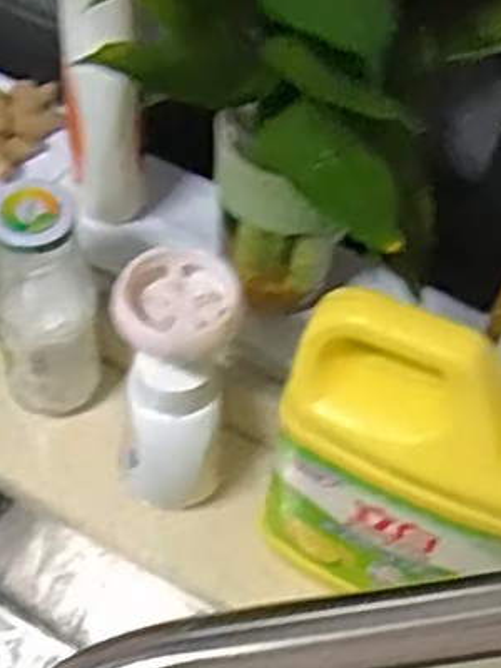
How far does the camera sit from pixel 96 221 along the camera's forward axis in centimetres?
65.1

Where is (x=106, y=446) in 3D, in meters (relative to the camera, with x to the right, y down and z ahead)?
(-0.097, 0.076, 0.661)

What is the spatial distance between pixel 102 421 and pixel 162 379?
0.457ft

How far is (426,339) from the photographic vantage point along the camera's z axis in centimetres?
43.7

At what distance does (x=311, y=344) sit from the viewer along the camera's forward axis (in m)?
0.455

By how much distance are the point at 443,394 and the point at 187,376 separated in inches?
6.03

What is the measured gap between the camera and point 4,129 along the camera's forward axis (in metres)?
0.679

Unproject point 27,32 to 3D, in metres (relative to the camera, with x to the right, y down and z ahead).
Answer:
(-0.179, -0.238, 0.810)

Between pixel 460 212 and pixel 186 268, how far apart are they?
0.215 meters

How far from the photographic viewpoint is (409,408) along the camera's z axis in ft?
1.486

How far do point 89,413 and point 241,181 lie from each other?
0.685 feet

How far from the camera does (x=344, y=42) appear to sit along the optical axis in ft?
1.175

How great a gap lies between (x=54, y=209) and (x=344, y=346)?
19.0 centimetres

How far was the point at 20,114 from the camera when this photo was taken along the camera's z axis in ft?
2.304

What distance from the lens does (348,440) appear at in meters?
0.458

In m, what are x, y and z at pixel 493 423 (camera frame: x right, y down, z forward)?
(0.104, 0.039, 0.439)

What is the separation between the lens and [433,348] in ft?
1.434
